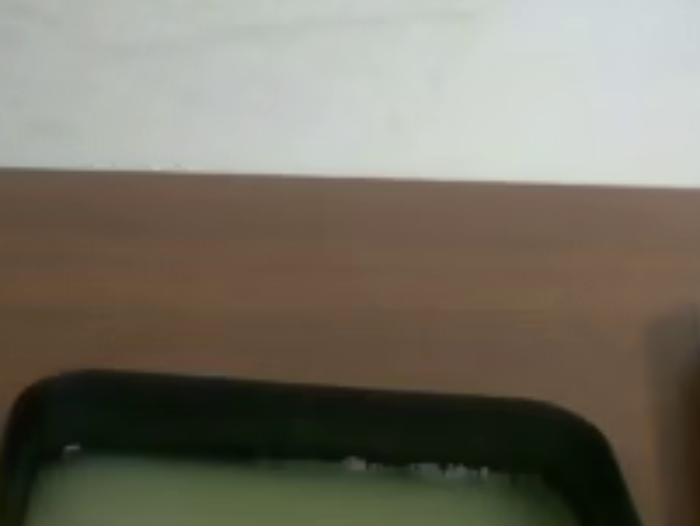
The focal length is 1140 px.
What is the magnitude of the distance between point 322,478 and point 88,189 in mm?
275

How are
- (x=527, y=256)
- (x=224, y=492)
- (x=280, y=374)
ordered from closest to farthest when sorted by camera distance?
(x=224, y=492) → (x=280, y=374) → (x=527, y=256)

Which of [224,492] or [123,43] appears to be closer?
[224,492]

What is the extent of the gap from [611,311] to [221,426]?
0.749 feet

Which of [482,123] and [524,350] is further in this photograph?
[482,123]

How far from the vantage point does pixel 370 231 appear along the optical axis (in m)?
0.58

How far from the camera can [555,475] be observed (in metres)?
0.38

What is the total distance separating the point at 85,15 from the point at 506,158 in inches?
9.65

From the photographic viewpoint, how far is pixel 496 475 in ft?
1.25

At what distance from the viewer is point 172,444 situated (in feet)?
1.22

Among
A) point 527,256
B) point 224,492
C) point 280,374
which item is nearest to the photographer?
point 224,492

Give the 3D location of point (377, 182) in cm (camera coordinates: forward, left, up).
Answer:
(63.4, -1.4, 4.4)

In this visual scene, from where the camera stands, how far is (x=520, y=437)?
377 mm

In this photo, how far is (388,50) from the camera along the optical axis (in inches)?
24.24

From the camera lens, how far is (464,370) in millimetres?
469

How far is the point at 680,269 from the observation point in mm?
578

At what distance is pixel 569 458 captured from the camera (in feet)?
1.23

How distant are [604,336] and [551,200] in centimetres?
14.5

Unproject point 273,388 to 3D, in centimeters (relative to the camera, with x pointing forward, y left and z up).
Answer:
(37.3, 2.6, -4.2)

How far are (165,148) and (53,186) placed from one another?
67 mm

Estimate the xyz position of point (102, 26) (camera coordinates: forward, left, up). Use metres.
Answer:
(0.586, 0.130, 0.123)

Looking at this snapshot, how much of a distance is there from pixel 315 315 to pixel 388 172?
0.558 feet
